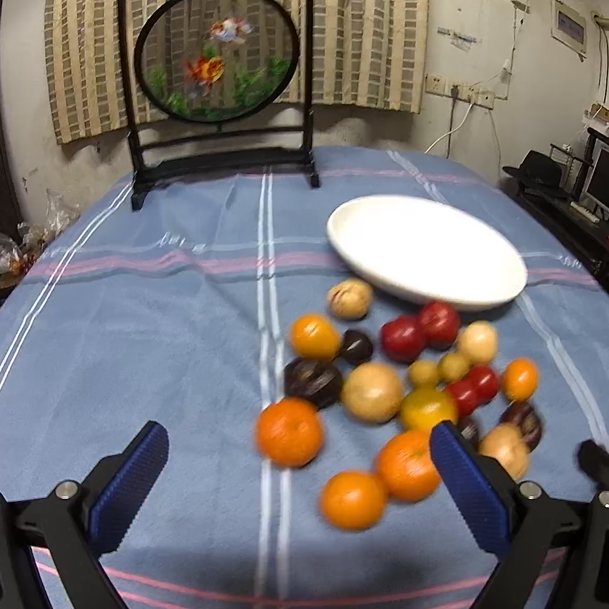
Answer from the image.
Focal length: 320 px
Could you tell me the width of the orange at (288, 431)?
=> Around 4.3 centimeters.
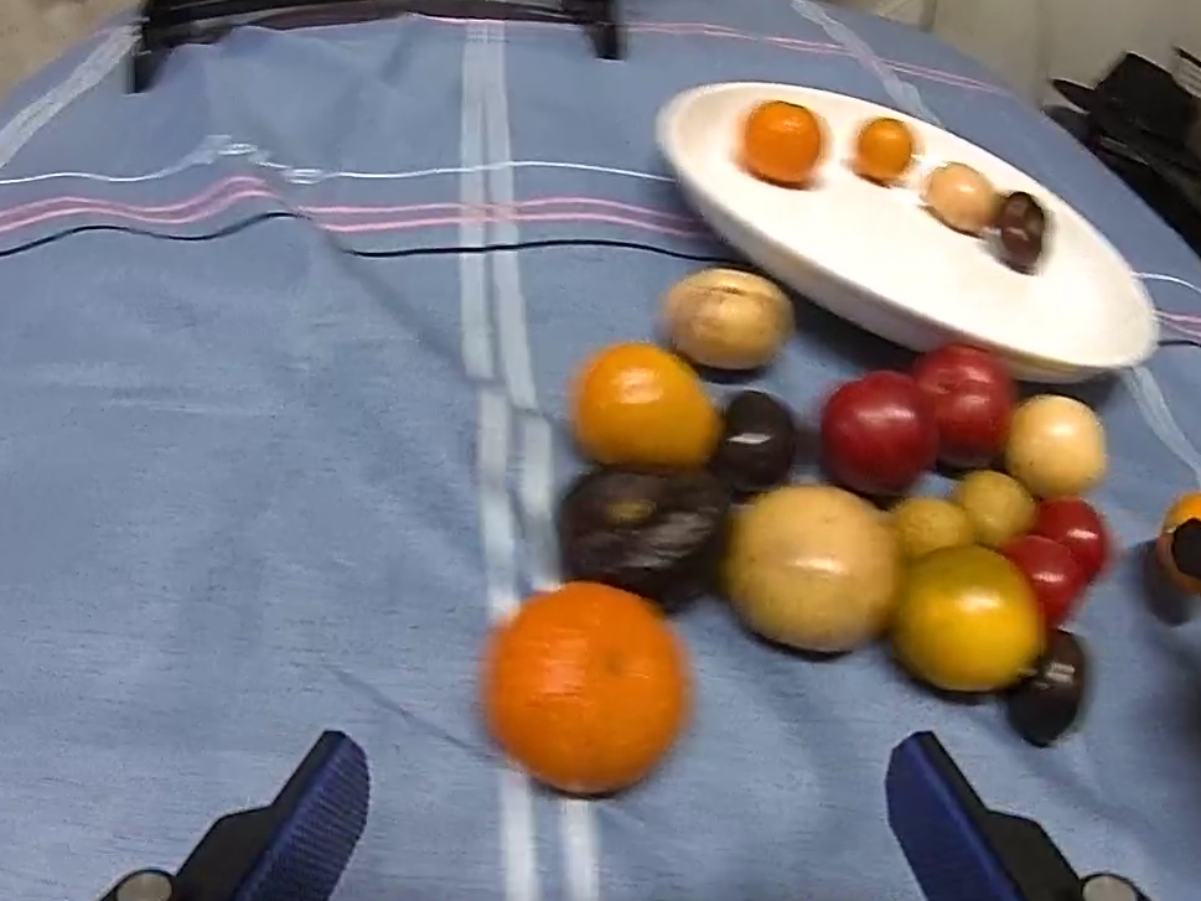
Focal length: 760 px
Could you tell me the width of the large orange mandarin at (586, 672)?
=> Around 4.3 centimeters.
